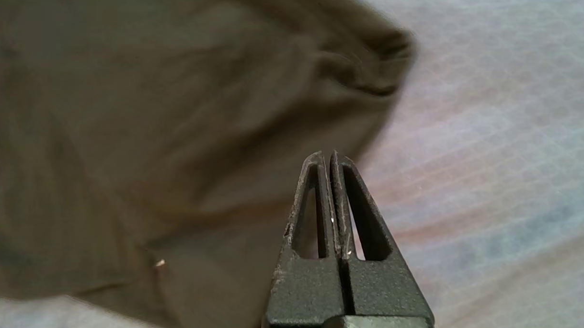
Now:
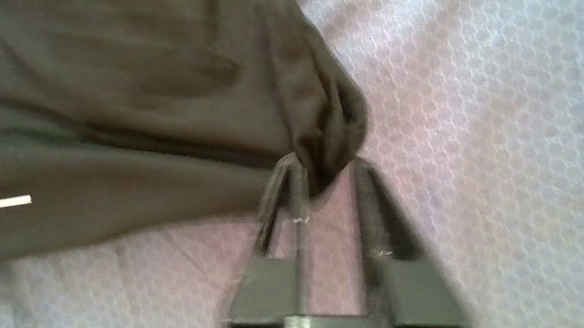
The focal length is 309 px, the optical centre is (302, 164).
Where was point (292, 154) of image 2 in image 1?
moved
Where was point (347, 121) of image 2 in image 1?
moved
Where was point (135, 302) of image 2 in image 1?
out of view
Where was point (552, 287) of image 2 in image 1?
out of view
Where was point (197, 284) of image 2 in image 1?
out of view
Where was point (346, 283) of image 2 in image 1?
out of view
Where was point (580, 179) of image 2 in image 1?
out of view
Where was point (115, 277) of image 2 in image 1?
out of view
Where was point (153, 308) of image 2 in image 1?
out of view
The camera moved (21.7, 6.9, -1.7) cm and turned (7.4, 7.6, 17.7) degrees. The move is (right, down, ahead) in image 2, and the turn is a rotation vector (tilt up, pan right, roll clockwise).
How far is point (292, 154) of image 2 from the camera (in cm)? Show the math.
Same point in image 1: it moved, so can't triangulate
Depth ≈ 13.1 cm
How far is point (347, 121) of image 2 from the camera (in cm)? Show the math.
Same point in image 1: it moved, so can't triangulate
Depth ≈ 13.0 cm
